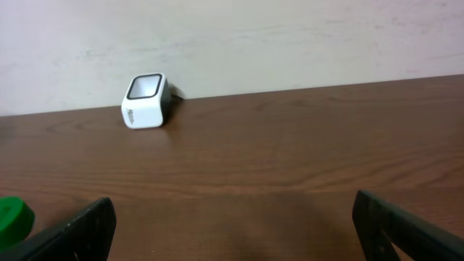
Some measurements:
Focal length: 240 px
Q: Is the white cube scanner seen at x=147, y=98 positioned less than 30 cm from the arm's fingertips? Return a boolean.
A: False
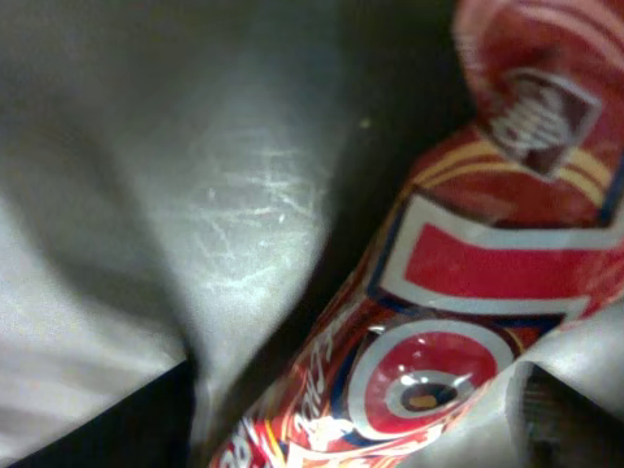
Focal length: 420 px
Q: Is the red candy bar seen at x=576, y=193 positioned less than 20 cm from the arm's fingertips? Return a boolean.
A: True
